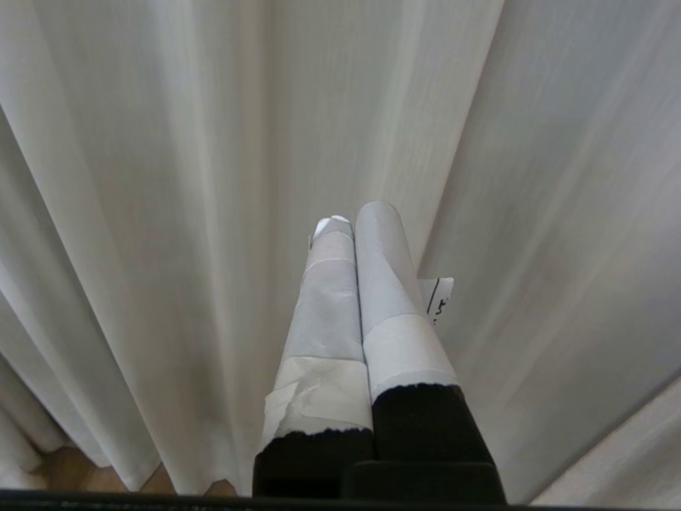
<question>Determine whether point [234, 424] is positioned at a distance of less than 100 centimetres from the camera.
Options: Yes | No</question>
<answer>Yes</answer>
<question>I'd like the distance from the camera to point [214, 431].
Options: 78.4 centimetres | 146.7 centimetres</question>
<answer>78.4 centimetres</answer>
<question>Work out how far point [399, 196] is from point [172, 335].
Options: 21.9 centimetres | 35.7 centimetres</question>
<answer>35.7 centimetres</answer>
